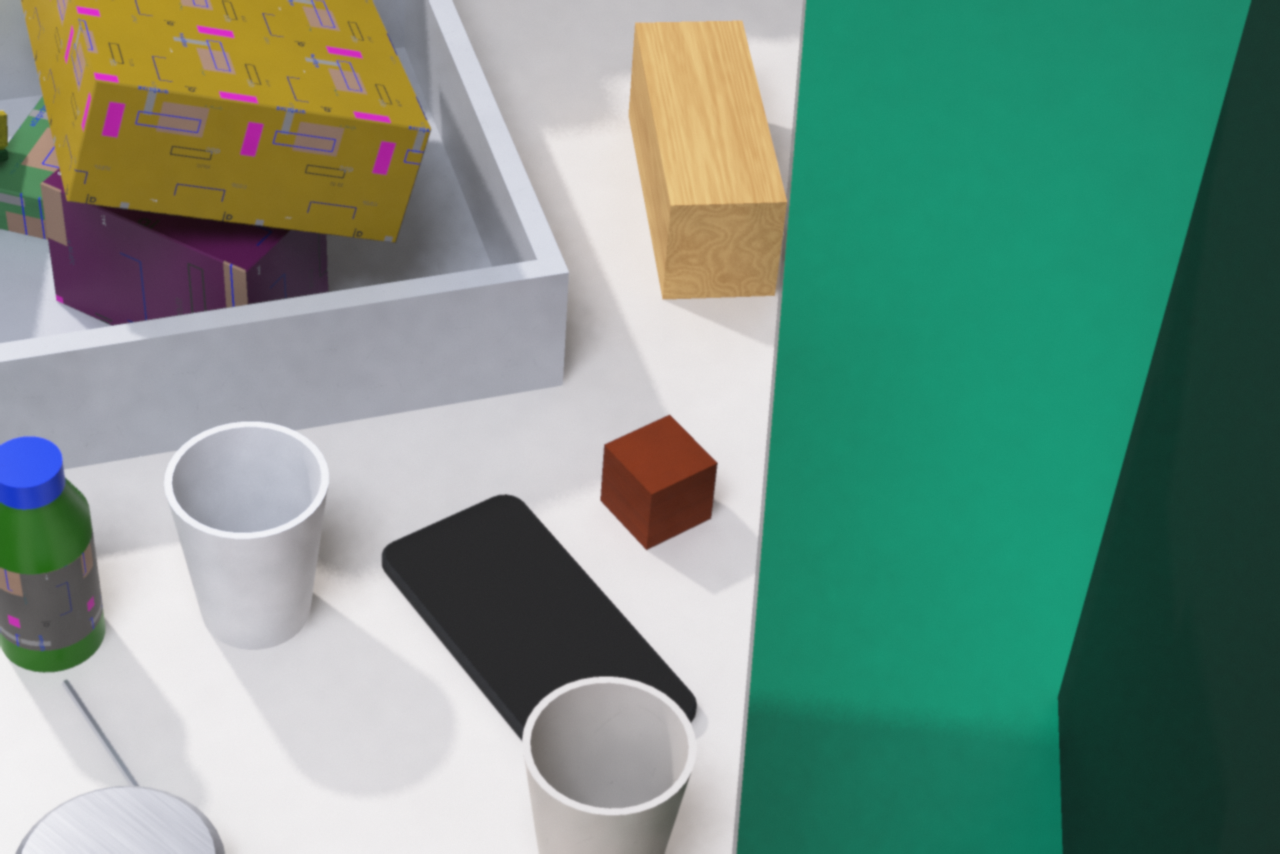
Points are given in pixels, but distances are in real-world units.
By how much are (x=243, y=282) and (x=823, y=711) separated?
932mm

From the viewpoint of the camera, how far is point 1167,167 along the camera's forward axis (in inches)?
99.96

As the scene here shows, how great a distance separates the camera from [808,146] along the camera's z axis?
252.8 centimetres

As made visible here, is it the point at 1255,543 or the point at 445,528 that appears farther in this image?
the point at 1255,543

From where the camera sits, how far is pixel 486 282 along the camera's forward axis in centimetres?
120.0

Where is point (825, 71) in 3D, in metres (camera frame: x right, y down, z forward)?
(0.192, -0.368, 2.619)

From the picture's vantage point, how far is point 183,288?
3.999 feet

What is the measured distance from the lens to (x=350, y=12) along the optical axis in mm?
1261

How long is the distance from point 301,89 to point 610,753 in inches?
13.80

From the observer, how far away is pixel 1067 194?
249.8cm

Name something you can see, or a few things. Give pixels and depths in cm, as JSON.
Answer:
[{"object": "block", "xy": [705, 160], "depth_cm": 129.5}, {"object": "cup", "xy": [249, 497], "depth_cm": 113.3}]

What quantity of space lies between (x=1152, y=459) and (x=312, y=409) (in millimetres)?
719

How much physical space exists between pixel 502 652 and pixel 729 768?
0.114m

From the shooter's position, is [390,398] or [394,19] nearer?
[390,398]

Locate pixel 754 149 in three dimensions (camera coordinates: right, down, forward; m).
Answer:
(0.059, -0.143, 1.304)

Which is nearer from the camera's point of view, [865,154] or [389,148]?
[389,148]

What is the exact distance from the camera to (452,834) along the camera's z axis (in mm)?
1064

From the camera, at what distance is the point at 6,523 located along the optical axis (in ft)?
3.463
